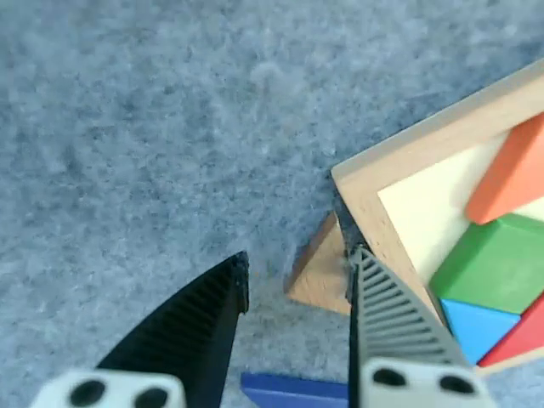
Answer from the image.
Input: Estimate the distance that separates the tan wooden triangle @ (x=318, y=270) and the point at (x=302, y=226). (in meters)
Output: 0.015 meters
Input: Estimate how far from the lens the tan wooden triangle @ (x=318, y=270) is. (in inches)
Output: 4.8 inches
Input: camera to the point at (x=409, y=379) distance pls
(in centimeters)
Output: 7.2 centimeters
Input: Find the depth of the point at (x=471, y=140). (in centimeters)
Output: 10.0 centimeters
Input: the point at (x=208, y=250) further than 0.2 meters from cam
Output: No
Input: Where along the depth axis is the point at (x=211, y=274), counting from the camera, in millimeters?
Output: 111 millimeters
